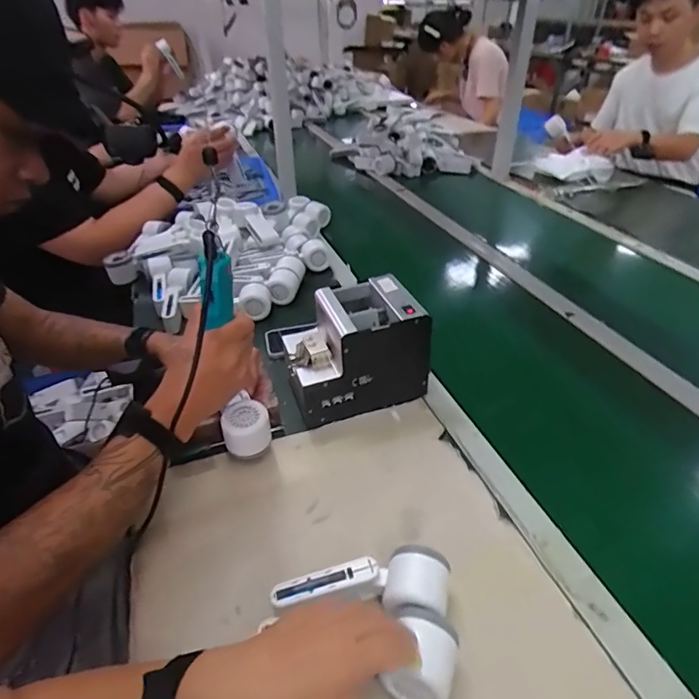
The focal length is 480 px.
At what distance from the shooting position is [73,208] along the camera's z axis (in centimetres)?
118.8

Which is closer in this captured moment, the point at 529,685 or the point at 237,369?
the point at 529,685

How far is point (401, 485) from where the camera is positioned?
1.891 feet

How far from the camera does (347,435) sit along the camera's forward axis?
65.0cm

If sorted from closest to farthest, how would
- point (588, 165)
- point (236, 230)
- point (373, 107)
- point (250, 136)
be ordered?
point (236, 230) < point (588, 165) < point (250, 136) < point (373, 107)

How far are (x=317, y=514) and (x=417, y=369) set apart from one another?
0.23 m

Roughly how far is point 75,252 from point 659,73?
1680mm

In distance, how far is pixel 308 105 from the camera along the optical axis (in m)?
1.94

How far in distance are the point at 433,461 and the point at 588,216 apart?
90.9 cm

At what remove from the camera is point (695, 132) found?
4.506 feet

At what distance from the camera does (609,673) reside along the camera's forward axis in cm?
41.7

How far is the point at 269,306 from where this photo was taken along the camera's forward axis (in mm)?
865

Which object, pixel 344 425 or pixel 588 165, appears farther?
pixel 588 165

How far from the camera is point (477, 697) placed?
1.351ft

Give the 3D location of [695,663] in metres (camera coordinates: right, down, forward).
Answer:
(0.305, 0.278, 0.427)

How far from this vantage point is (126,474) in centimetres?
46.8

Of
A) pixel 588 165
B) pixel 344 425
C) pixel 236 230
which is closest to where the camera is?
pixel 344 425

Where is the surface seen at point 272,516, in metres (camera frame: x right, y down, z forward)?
(-0.087, 0.189, 0.547)

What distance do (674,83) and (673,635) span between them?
62.59 inches

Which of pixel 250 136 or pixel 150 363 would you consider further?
pixel 250 136

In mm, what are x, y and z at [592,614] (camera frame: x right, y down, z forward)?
(230, 250, 457)

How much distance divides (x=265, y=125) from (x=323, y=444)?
1.63 metres

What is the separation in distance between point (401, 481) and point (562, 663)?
0.23 metres
